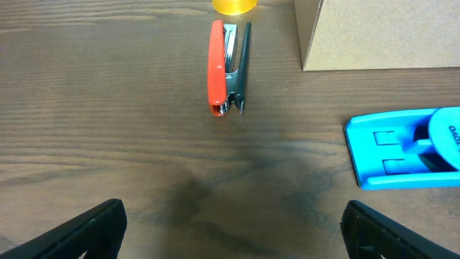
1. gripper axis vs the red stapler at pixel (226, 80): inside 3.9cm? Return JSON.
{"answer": true}
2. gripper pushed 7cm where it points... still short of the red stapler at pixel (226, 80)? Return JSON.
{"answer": true}
